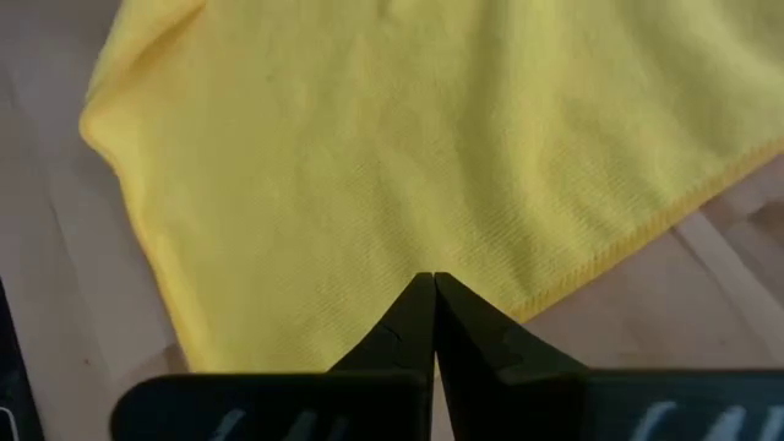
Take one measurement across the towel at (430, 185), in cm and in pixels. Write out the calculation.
Physical size ≈ 26.4 cm
Opposite edges: (121, 185), (727, 185)
Apparent size = 727 − 121 = 606 px
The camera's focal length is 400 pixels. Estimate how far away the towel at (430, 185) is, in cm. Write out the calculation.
Depth = focal length × physical size / apparent size = 400 × 26.4 / 606 = 17.4 cm
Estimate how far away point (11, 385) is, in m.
0.204
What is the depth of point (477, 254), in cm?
15.7
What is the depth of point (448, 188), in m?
0.164
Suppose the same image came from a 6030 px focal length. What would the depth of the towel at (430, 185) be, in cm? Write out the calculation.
Depth = focal length × physical size / apparent size = 6030 × 26.4 / 606 = 262.7 cm
